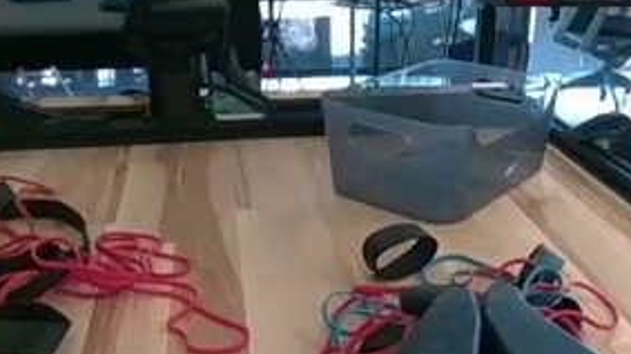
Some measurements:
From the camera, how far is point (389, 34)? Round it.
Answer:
approx. 130in
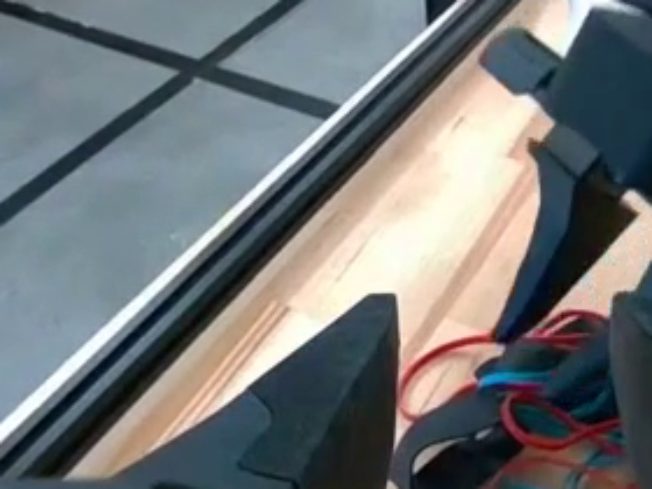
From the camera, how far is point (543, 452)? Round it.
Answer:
approx. 11in
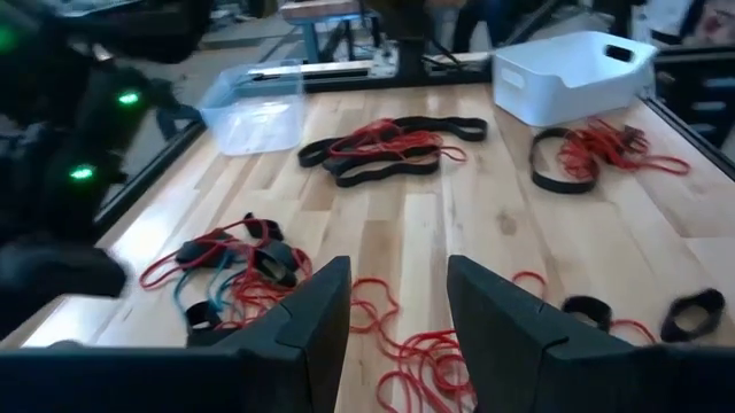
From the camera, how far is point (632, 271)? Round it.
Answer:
approx. 13in
